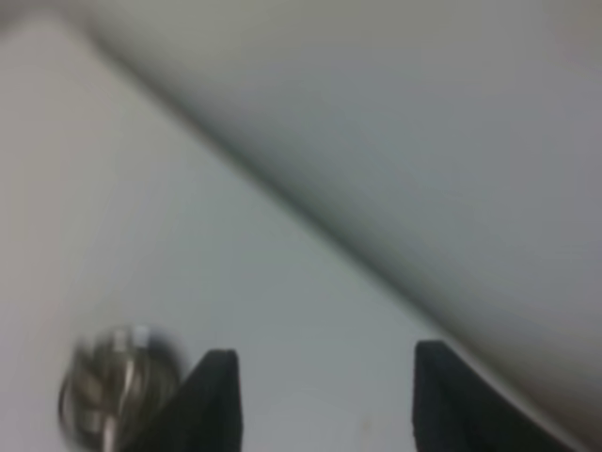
- Does the camera see the surface at (546, 22) at a greater distance than the surface at (29, 264)?
- No.
- Could you work out the distance between the surface at (546, 22) and the surface at (317, 381)?
- About 0.307 m.
- camera to the surface at (145, 377) distance pls
- About 0.448 m.
